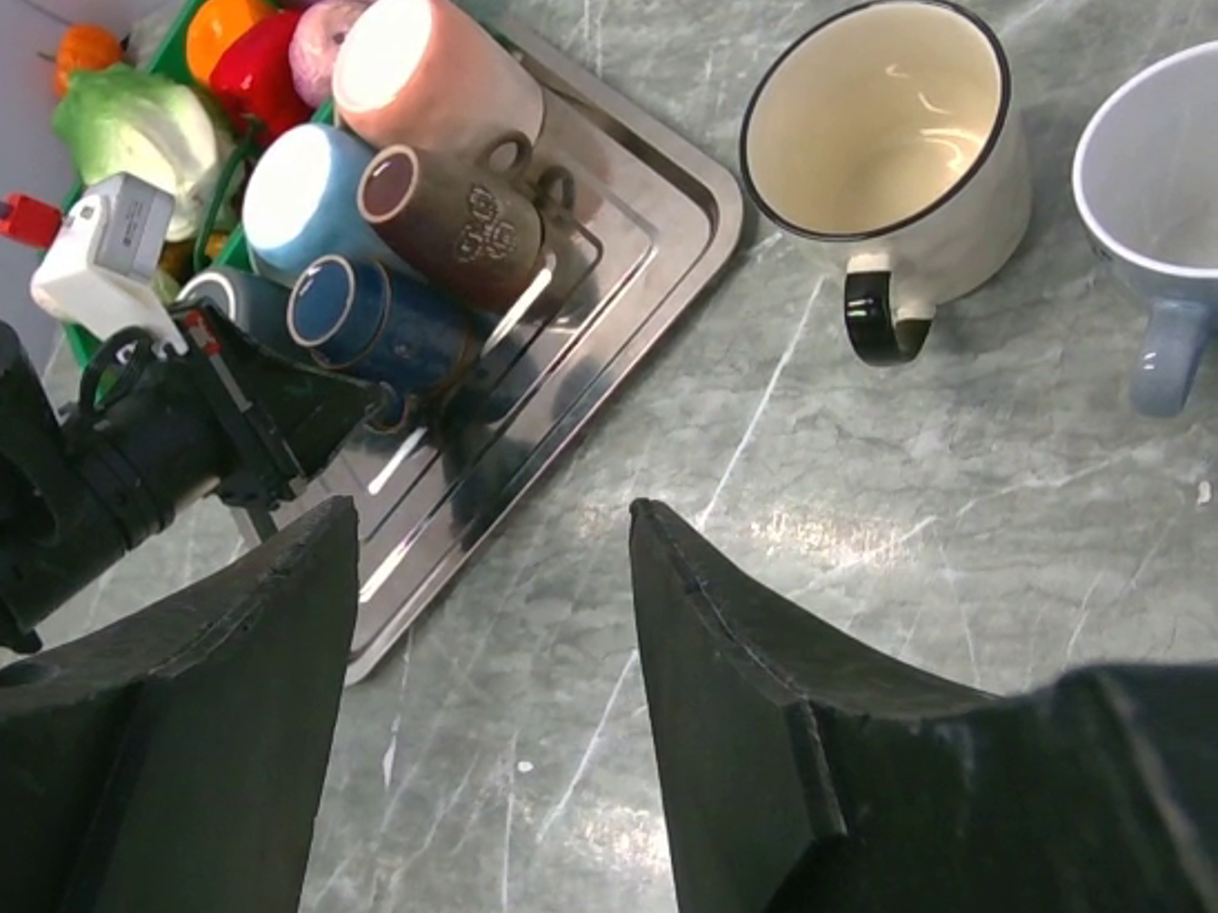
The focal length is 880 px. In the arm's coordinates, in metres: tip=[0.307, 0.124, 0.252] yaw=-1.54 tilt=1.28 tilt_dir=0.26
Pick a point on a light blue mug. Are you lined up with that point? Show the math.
Light blue mug: at (301, 216)
Going straight down, the gripper lands at: (892, 623)
Error right in the picture ≈ -0.246 m
Error up in the picture ≈ 0.215 m
Picture right, in the arm's axes = (cos(yaw), sin(yaw)) = (cos(-1.54), sin(-1.54)) = (0.031, -1.000)
Picture up, in the arm's axes = (-sin(yaw), cos(yaw)) = (1.000, 0.031)
Move = error right · picture right + error up · picture up = -0.246 · (0.031, -1.000) + 0.215 · (1.000, 0.031) = (0.207, 0.253) m
Goal = tip + move = (0.307, 0.124) + (0.207, 0.253) = (0.514, 0.377) m
Length of the move = √(0.207² + 0.253²) = 0.327 m
Lined up (within 0.02 m)? 0.327 ≥ 0.02, so no
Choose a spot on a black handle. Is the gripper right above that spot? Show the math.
Black handle: at (885, 343)
Going straight down, the gripper lands at: (892, 623)
Error right in the picture ≈ 0.027 m
Error up in the picture ≈ 0.085 m
Picture right, in the arm's axes = (cos(yaw), sin(yaw)) = (cos(-1.54), sin(-1.54)) = (0.031, -1.000)
Picture up, in the arm's axes = (-sin(yaw), cos(yaw)) = (1.000, 0.031)
Move = error right · picture right + error up · picture up = 0.027 · (0.031, -1.000) + 0.085 · (1.000, 0.031) = (0.086, -0.024) m
Goal = tip + move = (0.307, 0.124) + (0.086, -0.024) = (0.393, 0.100) m
Length of the move = √(0.086² + (-0.024)²) = 0.089 m
Lined up (within 0.02 m)? 0.089 ≥ 0.02, so no
